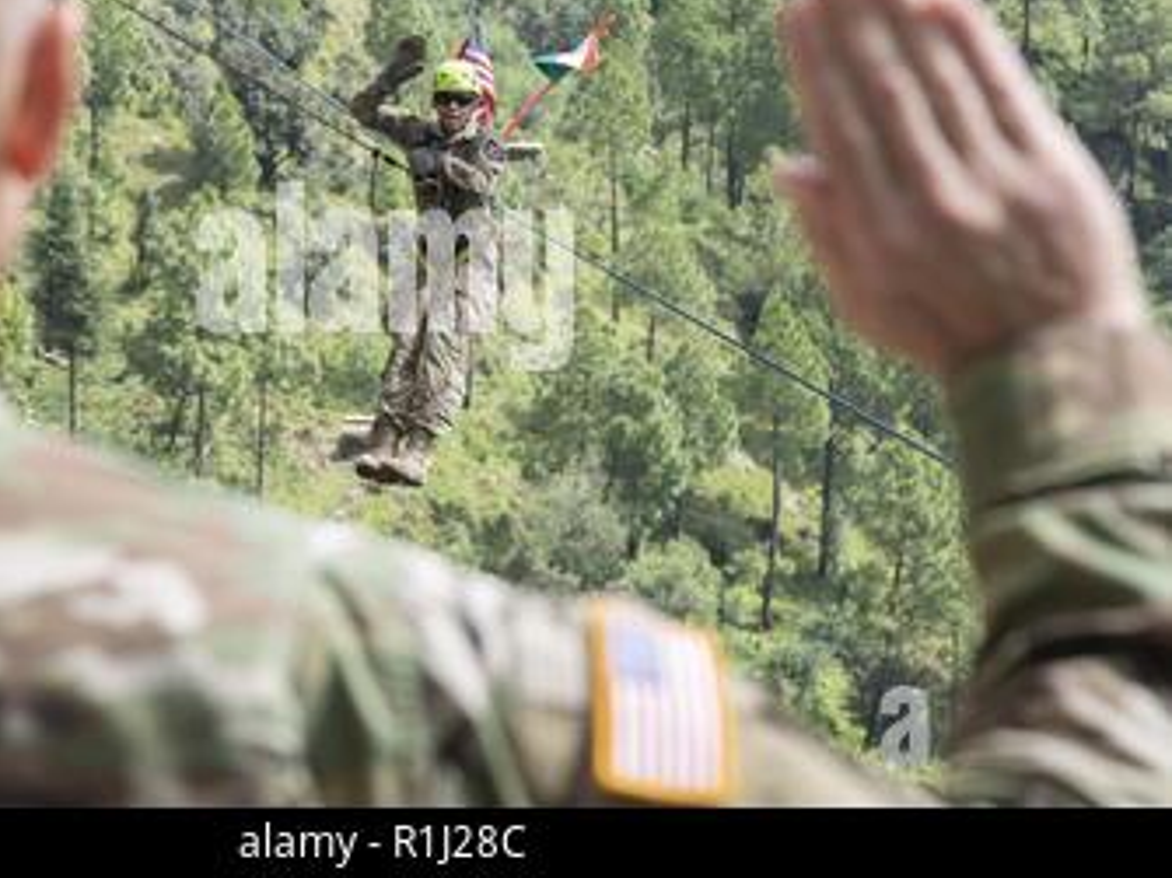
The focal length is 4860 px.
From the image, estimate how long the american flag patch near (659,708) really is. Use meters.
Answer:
0.09 m
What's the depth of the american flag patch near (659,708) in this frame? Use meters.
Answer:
2.02 m
